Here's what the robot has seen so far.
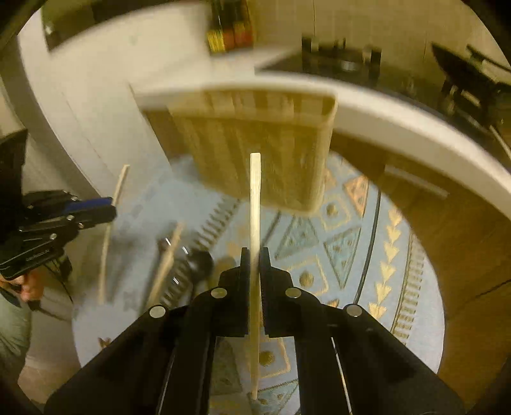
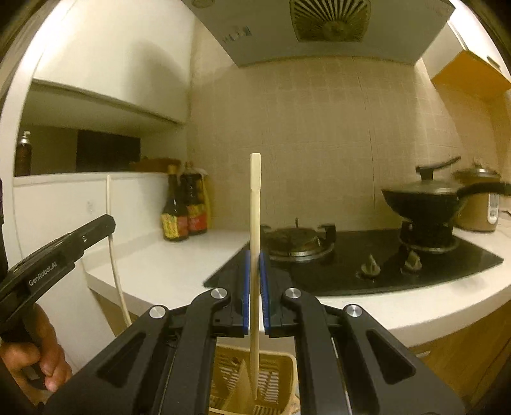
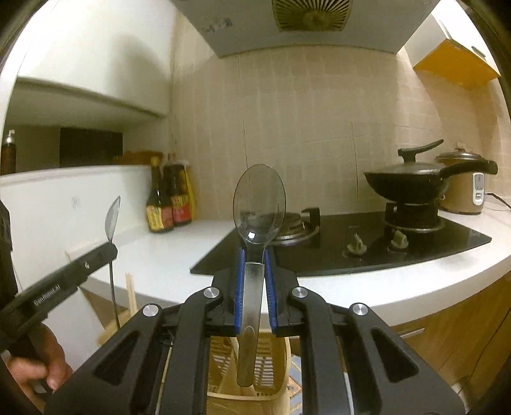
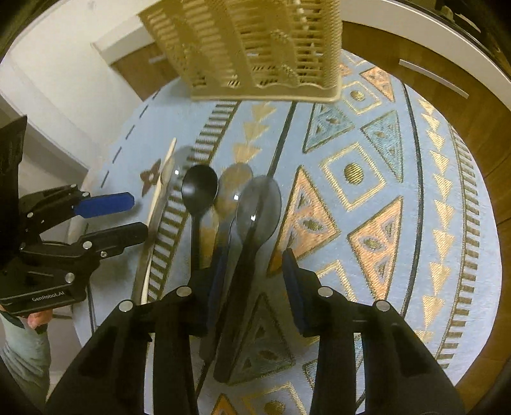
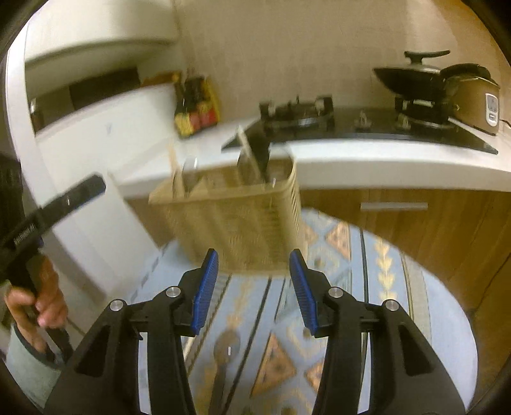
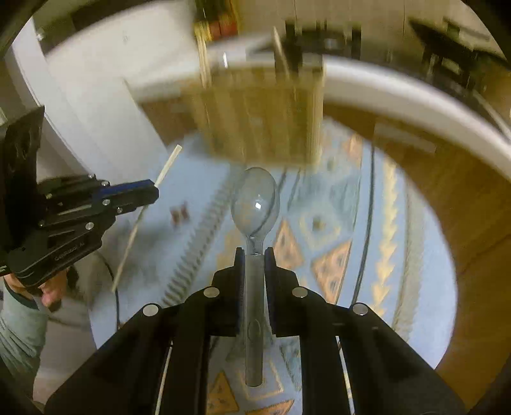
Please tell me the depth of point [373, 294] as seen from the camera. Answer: Looking through the camera, point [373, 294] is about 7.2 inches away.
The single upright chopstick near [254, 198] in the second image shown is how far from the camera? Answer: The single upright chopstick near [254, 198] in the second image shown is at a depth of 4.9 inches.
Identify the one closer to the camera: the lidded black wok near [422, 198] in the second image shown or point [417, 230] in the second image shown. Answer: Checking the lidded black wok near [422, 198] in the second image shown against point [417, 230] in the second image shown, the one with less depth is the lidded black wok near [422, 198] in the second image shown.
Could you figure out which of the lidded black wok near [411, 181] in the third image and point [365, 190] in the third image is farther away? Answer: Comparing the lidded black wok near [411, 181] in the third image with point [365, 190] in the third image, the object at greater depth is point [365, 190] in the third image.
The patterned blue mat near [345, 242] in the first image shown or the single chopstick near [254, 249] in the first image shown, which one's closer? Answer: Of the single chopstick near [254, 249] in the first image shown and the patterned blue mat near [345, 242] in the first image shown, the camera is closer to the single chopstick.
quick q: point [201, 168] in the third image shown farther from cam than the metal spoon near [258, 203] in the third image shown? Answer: Yes.
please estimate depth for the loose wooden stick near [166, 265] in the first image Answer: The depth at the loose wooden stick near [166, 265] in the first image is 9.8 inches.
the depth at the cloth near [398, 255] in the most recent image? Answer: The range from the camera to the cloth near [398, 255] in the most recent image is 7.7 inches.
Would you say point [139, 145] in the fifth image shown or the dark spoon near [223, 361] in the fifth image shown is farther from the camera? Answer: Between point [139, 145] in the fifth image shown and the dark spoon near [223, 361] in the fifth image shown, the object deeper in the scene is point [139, 145] in the fifth image shown.
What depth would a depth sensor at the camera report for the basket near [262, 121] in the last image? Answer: The distance between the lens and the basket near [262, 121] in the last image is 9.0 inches.
